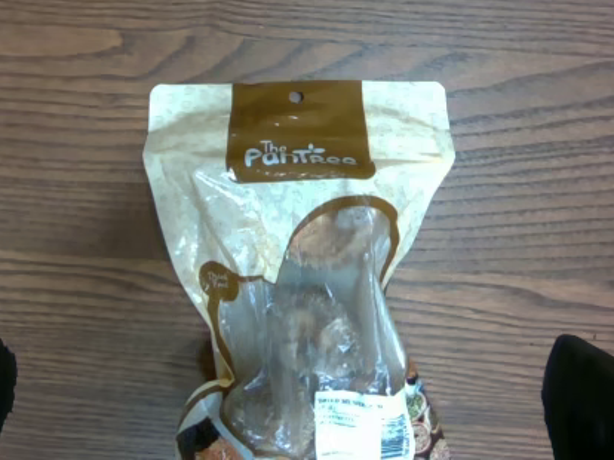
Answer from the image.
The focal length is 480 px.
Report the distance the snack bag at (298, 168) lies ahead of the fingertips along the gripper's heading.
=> 0.139 m
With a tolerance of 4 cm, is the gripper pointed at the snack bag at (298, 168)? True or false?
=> True
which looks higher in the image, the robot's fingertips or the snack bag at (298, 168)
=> The snack bag at (298, 168)
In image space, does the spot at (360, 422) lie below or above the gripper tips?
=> Below
